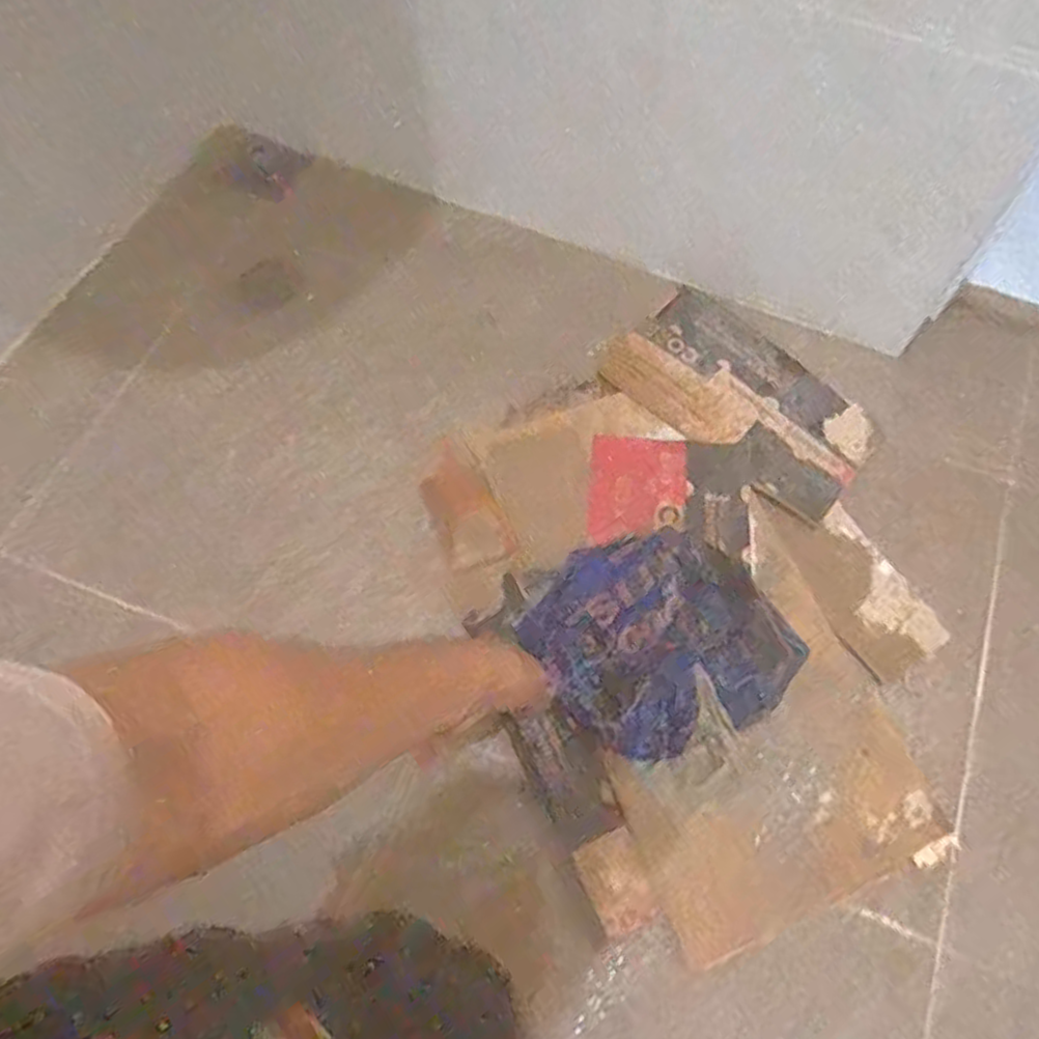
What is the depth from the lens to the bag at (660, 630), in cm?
69.6
